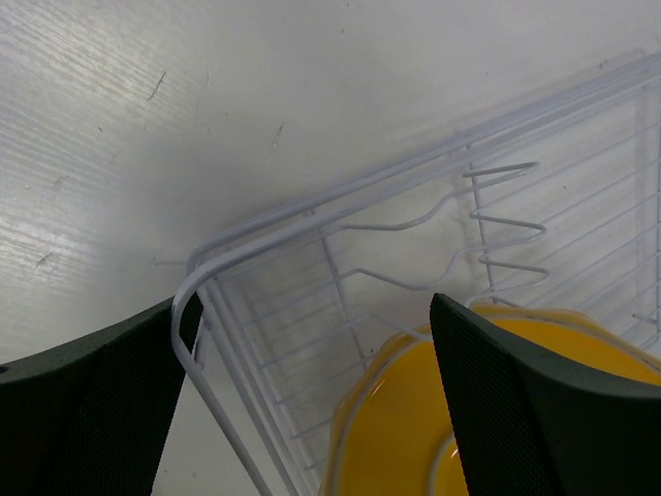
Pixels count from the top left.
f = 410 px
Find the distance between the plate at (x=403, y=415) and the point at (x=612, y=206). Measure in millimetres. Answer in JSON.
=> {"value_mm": 290}
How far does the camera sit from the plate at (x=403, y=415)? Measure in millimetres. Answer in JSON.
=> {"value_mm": 199}
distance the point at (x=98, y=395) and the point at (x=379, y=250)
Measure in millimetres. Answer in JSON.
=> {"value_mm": 204}
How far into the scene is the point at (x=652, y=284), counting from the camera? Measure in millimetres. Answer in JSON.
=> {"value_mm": 404}
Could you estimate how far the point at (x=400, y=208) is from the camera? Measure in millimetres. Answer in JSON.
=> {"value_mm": 267}
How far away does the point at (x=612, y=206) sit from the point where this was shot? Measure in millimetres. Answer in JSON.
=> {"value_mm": 353}
